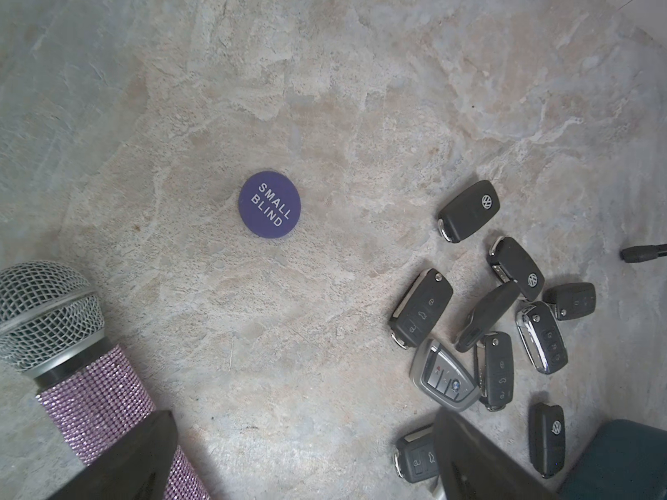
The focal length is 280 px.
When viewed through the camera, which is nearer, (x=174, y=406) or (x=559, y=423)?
(x=174, y=406)

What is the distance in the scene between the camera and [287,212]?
211mm

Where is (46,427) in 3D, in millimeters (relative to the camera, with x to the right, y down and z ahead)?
(-171, 99, 146)

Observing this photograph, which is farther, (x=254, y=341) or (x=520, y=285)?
(x=520, y=285)

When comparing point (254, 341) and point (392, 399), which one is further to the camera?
point (392, 399)

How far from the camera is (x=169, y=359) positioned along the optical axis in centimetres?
17.5

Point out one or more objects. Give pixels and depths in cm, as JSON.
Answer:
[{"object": "microphone", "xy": [36, 316], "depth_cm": 11.7}, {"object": "desk", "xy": [306, 108], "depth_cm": 22.5}]

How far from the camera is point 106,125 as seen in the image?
6.68 inches

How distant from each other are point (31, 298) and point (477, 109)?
364 millimetres

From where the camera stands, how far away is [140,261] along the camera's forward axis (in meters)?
0.172

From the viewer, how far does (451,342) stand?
270 mm

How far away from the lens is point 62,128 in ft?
0.525

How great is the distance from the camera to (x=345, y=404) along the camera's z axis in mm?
222

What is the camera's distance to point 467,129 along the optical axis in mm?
289

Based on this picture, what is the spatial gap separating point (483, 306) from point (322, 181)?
0.177 m

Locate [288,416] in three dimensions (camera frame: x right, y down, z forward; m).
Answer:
(-0.035, 0.117, 0.204)

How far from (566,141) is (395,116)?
222mm

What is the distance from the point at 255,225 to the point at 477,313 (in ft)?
0.673
